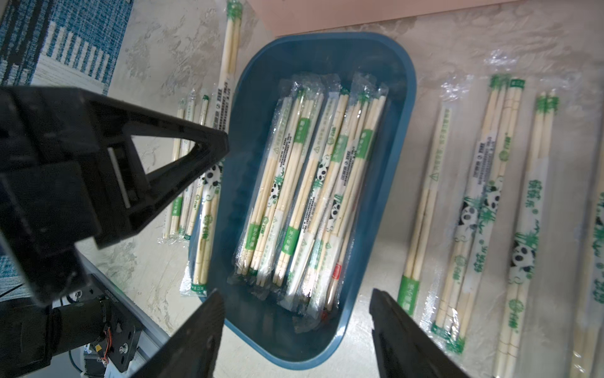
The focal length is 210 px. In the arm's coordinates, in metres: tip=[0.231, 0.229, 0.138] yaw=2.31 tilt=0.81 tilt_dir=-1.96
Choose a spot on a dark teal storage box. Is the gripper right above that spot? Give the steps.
Dark teal storage box: pixel (328, 53)
Where the gripper would land: (350, 276)
Offset right in the picture ~ 0.001 m
Offset up in the picture ~ 0.183 m
Picture right, in the arm's axes = (cos(yaw), sin(yaw)) = (cos(2.31), sin(2.31)) = (-0.674, 0.739)
Picture up, in the arm's axes = (-sin(yaw), cos(yaw)) = (-0.739, -0.674)
Move = offset right * picture right + offset up * picture up = 0.001 * (-0.674, 0.739) + 0.183 * (-0.739, -0.674) = (-0.136, -0.123) m
New position = tip + move = (0.231, 0.229) + (-0.136, -0.123) = (0.095, 0.106) m
Distance to move = sqrt((-0.136)**2 + (-0.123)**2) = 0.183 m
Lined up (within 0.02 m)? 0.183 >= 0.02, so no
